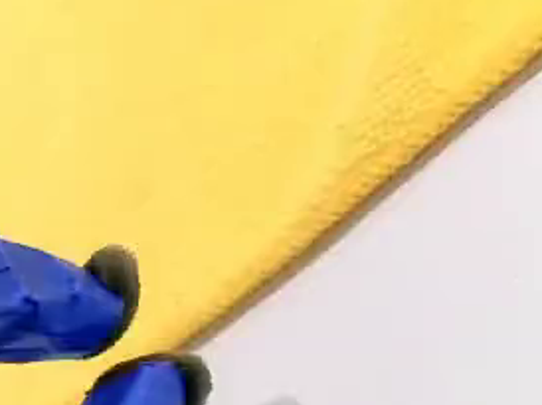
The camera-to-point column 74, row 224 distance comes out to 0.217 metres.
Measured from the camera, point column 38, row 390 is 0.197 metres away.
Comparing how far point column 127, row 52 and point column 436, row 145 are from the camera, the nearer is point column 436, row 145.
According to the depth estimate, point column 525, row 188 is 0.141 metres from the camera.
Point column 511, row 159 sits 0.144 metres from the camera.
